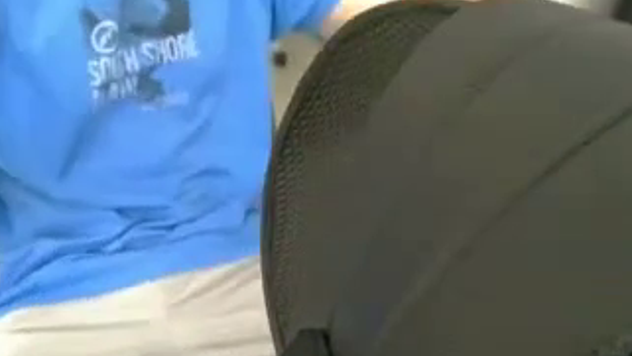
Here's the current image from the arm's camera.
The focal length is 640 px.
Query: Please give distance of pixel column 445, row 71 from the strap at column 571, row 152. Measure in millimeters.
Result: 31
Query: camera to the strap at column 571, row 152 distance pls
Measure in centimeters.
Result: 8
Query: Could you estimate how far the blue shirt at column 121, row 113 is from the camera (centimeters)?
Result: 70
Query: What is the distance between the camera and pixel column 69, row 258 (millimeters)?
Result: 740
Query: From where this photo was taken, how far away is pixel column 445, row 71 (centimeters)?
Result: 10
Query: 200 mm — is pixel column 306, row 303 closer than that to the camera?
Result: Yes
